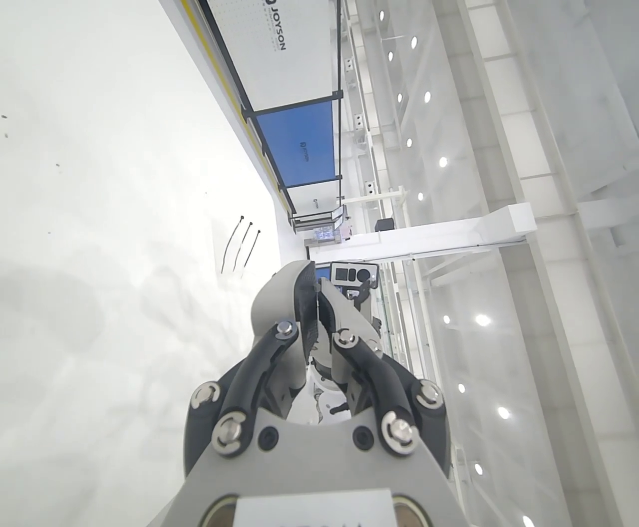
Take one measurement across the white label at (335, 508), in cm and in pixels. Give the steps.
Real size ~ 3.4 cm
Endpoints: (236, 508), (393, 508)
Size in pixels = 393 - 236 = 157 px
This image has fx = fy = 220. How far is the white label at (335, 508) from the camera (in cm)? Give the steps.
Distance from the camera = focal length * real size / size in pixels = 220 * 3.4 / 157 = 4.8 cm
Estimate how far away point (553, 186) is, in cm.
270.8
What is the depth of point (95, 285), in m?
0.168
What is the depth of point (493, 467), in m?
3.379
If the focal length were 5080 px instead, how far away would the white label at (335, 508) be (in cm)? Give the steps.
Distance from the camera = focal length * real size / size in pixels = 5080 * 3.4 / 157 = 110.0 cm
